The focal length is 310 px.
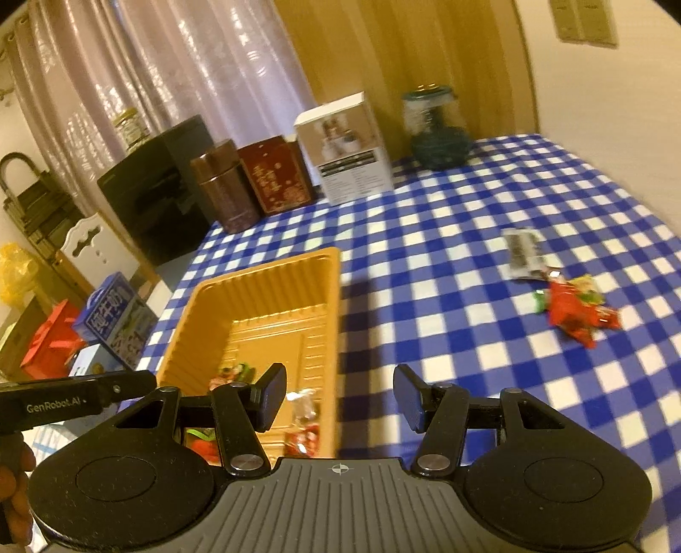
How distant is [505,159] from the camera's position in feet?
1.774

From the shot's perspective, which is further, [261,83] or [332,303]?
[261,83]

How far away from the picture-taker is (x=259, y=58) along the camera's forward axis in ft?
3.707

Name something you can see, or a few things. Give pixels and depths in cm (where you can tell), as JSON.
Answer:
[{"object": "red candy", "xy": [574, 312], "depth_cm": 22.7}, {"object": "clear-wrapped sweet", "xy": [304, 408]}]

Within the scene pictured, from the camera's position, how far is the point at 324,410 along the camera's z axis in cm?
22.7

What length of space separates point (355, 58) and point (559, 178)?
0.462m

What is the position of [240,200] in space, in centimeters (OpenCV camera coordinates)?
(-21.2, -20.3, 63.8)

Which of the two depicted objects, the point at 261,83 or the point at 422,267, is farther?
the point at 261,83

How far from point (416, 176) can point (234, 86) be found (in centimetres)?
120.1

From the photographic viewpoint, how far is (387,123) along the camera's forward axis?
62.1 centimetres

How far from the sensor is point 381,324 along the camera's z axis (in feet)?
1.164

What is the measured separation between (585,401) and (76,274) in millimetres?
1595

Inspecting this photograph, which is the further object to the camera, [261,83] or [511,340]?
[261,83]

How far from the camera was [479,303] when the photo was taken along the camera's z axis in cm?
32.4

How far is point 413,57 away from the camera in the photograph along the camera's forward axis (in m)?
0.515

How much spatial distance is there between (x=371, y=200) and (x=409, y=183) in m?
0.083

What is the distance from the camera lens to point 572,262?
309 millimetres

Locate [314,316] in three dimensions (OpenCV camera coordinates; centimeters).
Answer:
(-3.2, 2.8, 40.2)
